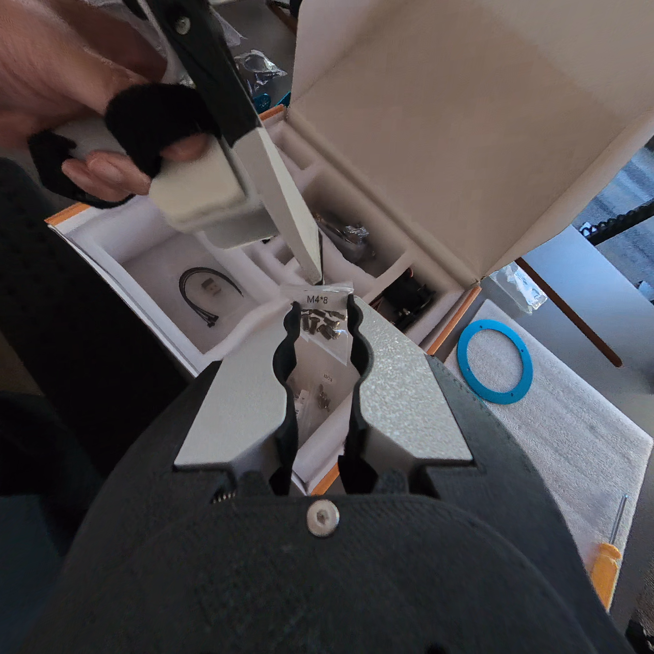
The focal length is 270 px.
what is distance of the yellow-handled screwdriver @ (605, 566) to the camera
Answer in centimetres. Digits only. 31.9
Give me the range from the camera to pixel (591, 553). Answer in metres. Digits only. 0.330
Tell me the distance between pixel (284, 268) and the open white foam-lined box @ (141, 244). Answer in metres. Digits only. 0.166
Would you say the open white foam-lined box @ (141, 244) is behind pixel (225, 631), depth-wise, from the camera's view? yes
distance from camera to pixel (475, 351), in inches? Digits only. 15.2
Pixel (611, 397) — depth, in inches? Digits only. 16.1
